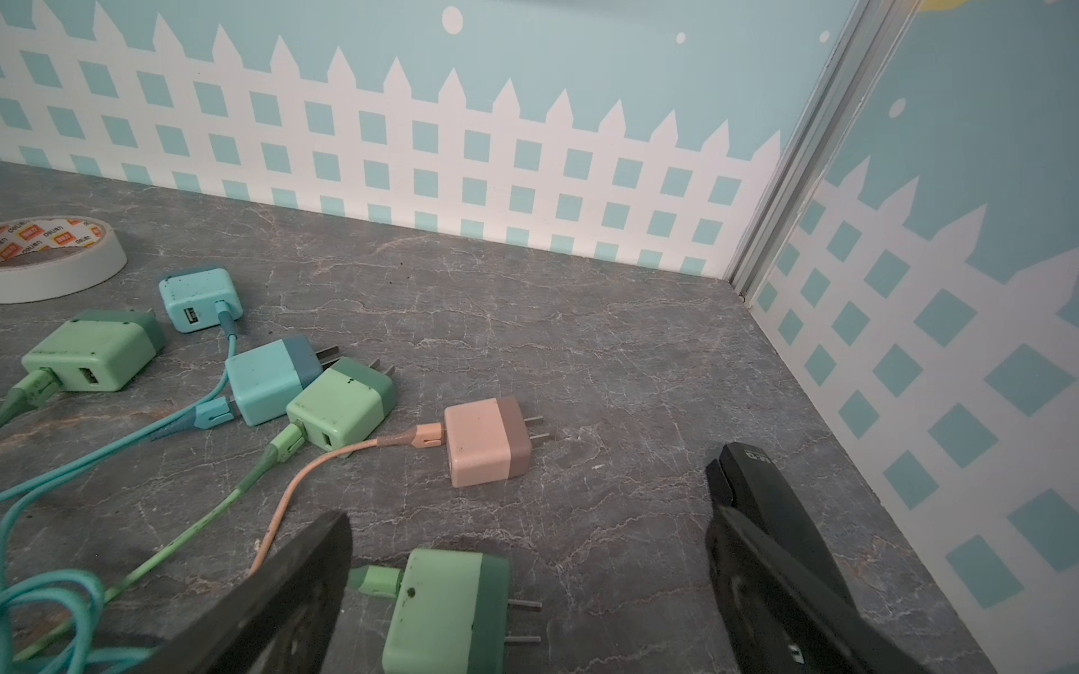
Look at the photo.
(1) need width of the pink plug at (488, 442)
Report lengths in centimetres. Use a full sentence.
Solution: From the image, the width of the pink plug at (488, 442) is estimated at 4.8 centimetres.
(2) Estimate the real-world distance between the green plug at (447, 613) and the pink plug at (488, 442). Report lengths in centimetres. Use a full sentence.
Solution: Taking depth into account, the green plug at (447, 613) and the pink plug at (488, 442) are 7.6 centimetres apart.
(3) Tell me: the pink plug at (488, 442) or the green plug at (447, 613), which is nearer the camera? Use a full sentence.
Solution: From the camera's viewpoint, the closer of the pink plug at (488, 442) and the green plug at (447, 613) is the green plug.
